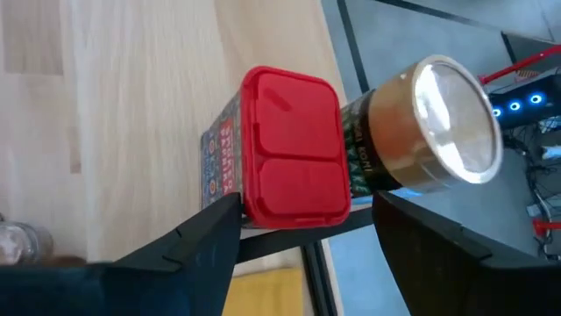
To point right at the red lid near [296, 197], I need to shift 0.4 cm left and 0.5 cm up.
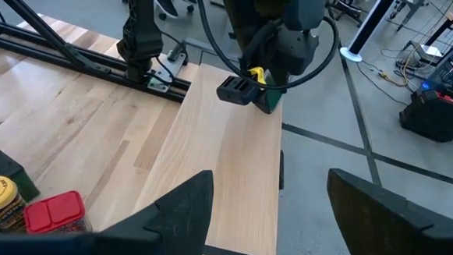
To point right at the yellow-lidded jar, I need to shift 32.2 cm left and 13.8 cm down.
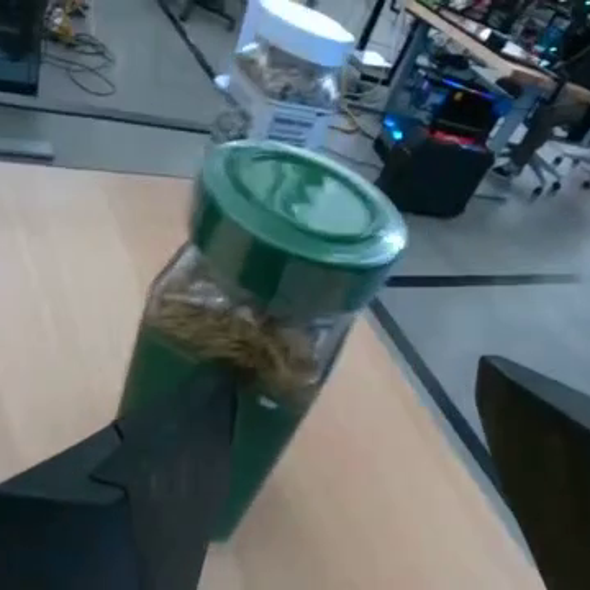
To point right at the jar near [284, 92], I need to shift 2.1 cm left and 5.6 cm up.
